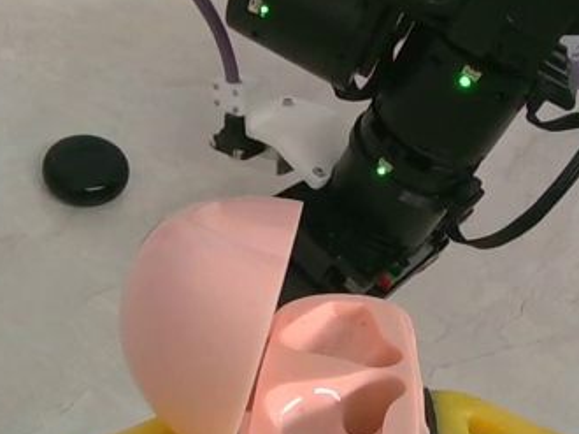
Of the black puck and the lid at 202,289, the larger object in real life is the black puck.
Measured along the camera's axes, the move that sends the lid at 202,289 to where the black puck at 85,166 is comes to 13.1 centimeters to the left, 1.7 centimeters up and 33.4 centimeters forward.
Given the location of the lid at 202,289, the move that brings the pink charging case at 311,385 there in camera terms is 1.1 centimeters to the left, 1.3 centimeters up and 1.0 centimeters back.
